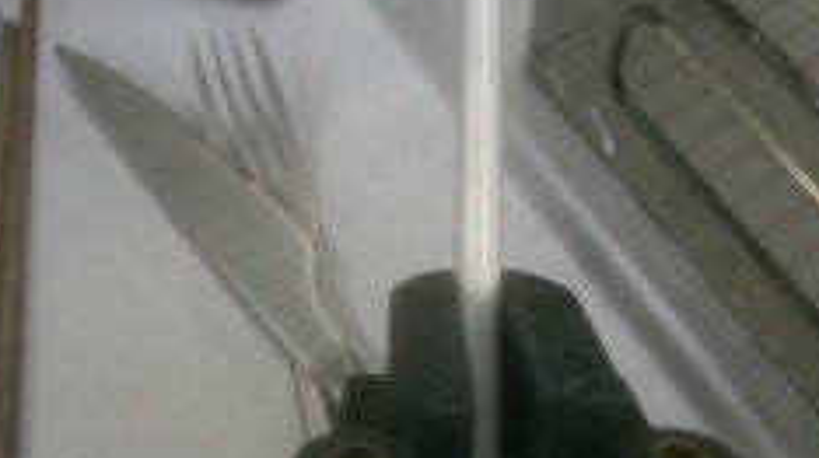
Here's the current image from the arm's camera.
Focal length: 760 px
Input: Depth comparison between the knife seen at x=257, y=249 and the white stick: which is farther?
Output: The knife is the more distant one.
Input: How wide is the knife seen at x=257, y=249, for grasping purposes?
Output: 2.0cm
